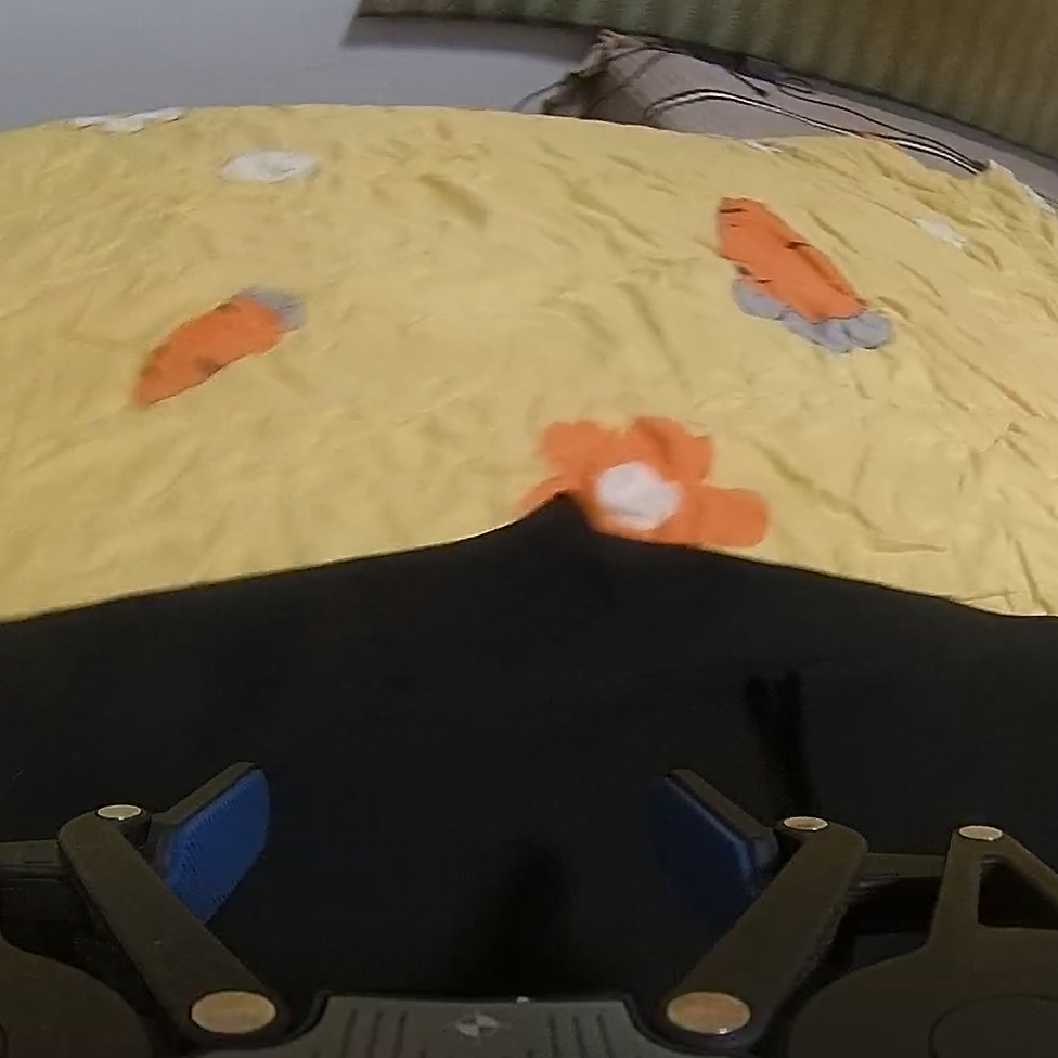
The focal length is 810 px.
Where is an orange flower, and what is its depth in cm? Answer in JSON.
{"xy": [643, 485], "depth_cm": 30.3}
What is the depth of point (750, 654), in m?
0.235
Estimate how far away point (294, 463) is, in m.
0.295
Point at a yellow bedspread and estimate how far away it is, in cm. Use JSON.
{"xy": [203, 343], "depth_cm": 34.1}
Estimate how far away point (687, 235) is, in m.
0.473
